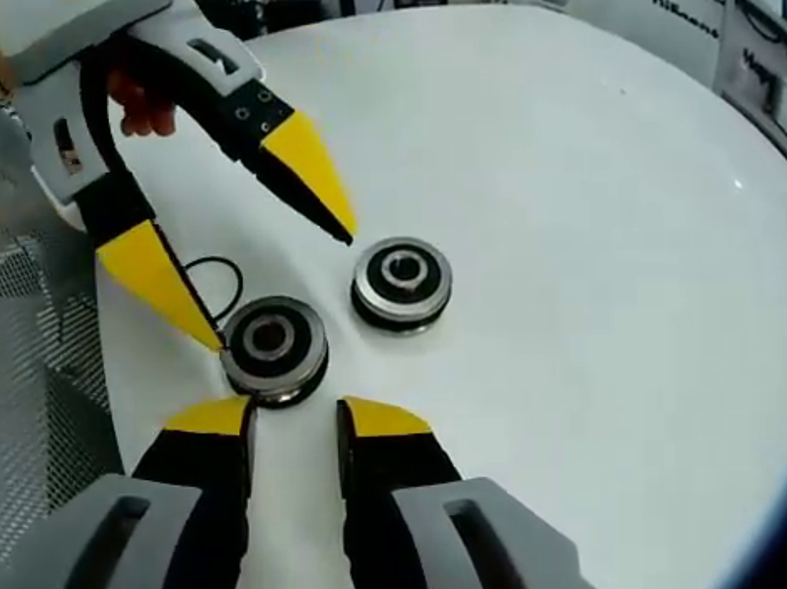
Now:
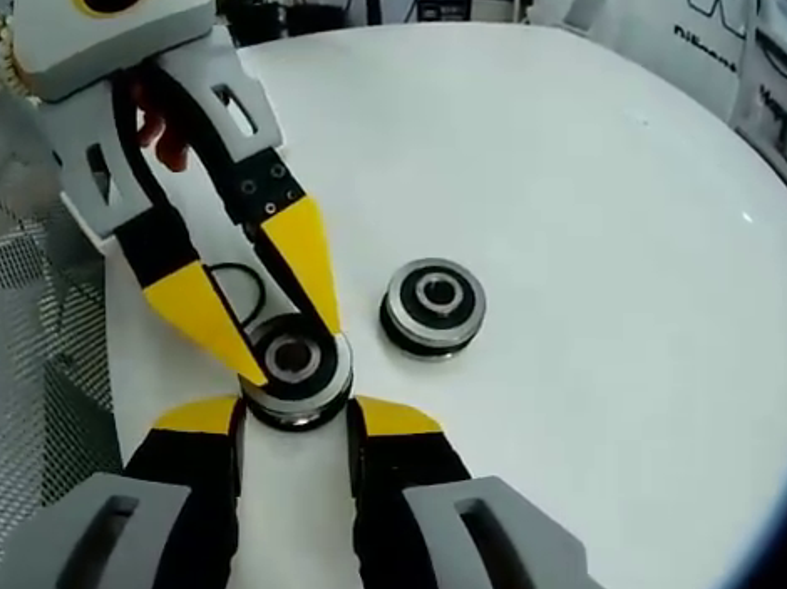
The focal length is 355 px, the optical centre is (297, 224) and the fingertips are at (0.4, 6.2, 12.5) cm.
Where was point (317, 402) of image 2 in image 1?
[293, 378]
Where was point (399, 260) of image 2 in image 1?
[366, 241]
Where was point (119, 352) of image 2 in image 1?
[113, 351]
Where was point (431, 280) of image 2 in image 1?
[395, 258]
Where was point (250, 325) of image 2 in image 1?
[229, 311]
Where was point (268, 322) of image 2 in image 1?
[246, 306]
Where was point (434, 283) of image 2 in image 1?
[399, 261]
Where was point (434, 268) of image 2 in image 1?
[399, 246]
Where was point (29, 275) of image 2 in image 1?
[28, 290]
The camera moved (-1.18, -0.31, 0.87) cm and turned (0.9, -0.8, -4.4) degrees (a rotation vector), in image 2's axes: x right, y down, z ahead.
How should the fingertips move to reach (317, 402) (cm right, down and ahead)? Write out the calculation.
Same point in image 1: (293, 378)
Lens distortion: too large to triangulate
Estimated depth ≈ 10.8 cm
Right of the camera ≈ 0.7 cm
Down from the camera ≈ 6.0 cm
Offset = (right, down, depth) - fingertips = (0.7, 6.0, 10.8) - (0.4, 6.2, 12.5) = (0.3, -0.2, -1.7) cm
Between the fingers? yes
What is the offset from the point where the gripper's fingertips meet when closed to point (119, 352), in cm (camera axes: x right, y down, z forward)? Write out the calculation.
Same point in image 1: (113, 351)
Lens distortion: too large to triangulate
Estimated depth ≈ 14.5 cm
Right of the camera ≈ -8.4 cm
Down from the camera ≈ 6.1 cm
Offset = (right, down, depth) - fingertips = (-8.4, 6.1, 14.5) - (0.4, 6.2, 12.5) = (-8.8, -0.1, 2.0) cm
Between the fingers? no
